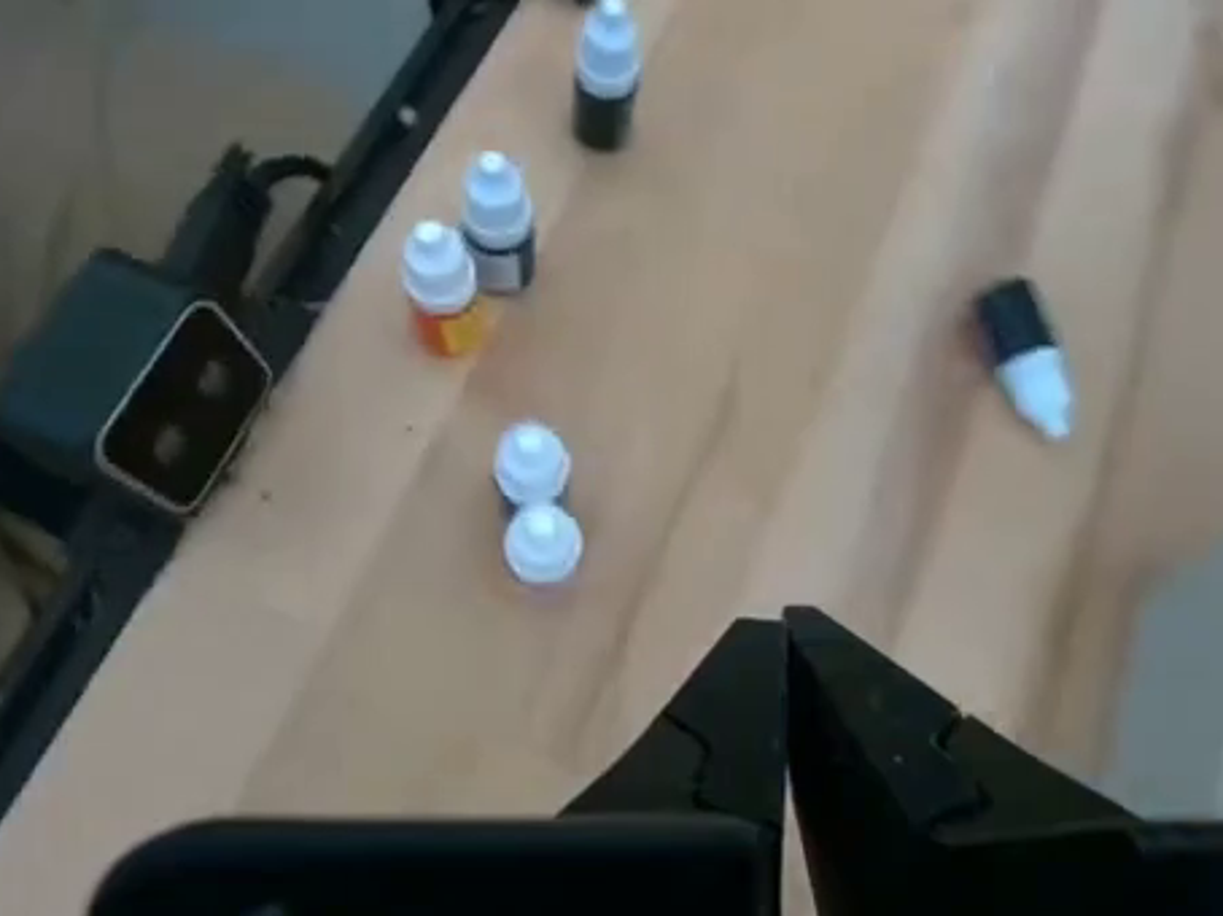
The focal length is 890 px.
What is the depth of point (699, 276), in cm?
26.2
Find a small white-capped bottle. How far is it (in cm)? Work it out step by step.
Position in the image: (497, 224)
Opposite edges: (461, 222), (532, 222)
Apparent size = 532 − 461 = 71 px
Actual size ≈ 1.7 cm
Depth = focal length × actual size ÷ apparent size = 890 × 1.7 ÷ 71 = 21.3 cm
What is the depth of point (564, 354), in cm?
24.8
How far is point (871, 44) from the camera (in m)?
0.30
